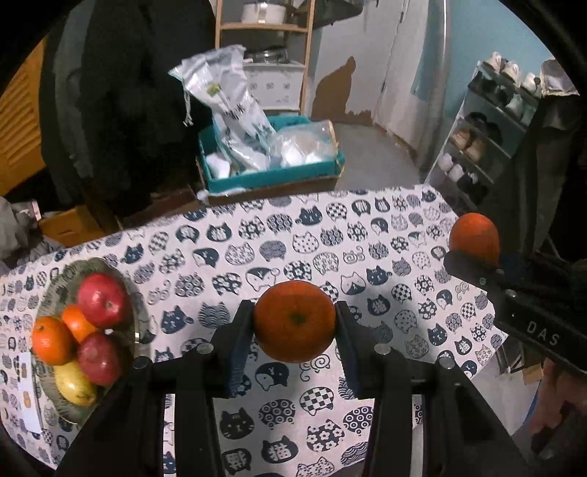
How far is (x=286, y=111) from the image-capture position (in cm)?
66.6

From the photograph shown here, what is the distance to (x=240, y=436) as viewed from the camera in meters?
0.169

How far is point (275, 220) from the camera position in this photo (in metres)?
0.357

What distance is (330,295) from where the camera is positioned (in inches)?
12.27

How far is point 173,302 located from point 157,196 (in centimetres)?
64.9

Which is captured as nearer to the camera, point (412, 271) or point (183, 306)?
point (183, 306)

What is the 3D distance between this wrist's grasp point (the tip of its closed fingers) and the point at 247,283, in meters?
0.178

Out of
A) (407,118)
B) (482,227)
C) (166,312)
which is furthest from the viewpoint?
(407,118)

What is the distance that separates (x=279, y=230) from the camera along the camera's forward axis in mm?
354

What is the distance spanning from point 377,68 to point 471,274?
1869 millimetres

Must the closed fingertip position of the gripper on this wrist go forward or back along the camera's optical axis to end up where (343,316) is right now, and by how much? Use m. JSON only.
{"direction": "back", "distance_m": 0.030}

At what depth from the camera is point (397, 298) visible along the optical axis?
320 millimetres

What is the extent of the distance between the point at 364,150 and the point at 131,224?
1401 mm

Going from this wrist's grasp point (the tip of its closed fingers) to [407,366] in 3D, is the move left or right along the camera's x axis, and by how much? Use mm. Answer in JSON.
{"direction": "right", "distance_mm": 39}

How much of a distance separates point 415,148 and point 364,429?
181.6 centimetres

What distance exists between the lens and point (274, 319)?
0.322ft

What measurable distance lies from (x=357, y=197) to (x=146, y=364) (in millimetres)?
415

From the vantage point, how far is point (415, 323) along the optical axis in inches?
11.55

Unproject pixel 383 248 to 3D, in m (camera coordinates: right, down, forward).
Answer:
(0.161, 0.002, 0.374)

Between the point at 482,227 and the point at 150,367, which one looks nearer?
the point at 150,367

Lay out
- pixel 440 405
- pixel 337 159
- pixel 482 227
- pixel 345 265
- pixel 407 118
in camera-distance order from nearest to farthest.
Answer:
pixel 440 405, pixel 482 227, pixel 345 265, pixel 337 159, pixel 407 118

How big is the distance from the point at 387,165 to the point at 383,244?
1149 mm

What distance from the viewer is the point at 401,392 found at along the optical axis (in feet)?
0.165

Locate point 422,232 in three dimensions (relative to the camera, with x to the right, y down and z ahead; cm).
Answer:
(26.6, -3.1, 40.4)

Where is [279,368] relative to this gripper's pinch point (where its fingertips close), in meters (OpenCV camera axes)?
(-0.015, 0.108, 0.108)

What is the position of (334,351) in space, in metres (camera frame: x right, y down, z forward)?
(0.054, 0.131, 0.262)

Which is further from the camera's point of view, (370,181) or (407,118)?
(407,118)
